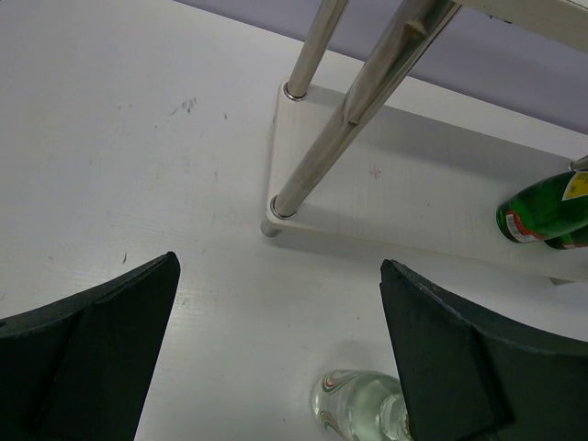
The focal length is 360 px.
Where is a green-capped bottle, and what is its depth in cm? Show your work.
Pixel: (549, 209)
Endpoints: (537, 183), (555, 236)
Size in pixels = √((555 - 537)² + (236 - 183)²) = 56 px
Real size ≈ 6.6 cm
Depth = focal length · real size / size in pixels = 360 · 6.6 / 56 = 42.4 cm
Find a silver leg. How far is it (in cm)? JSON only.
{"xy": [419, 20], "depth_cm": 16.5}
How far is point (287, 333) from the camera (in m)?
0.41
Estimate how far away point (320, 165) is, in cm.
28.8
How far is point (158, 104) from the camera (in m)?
0.46
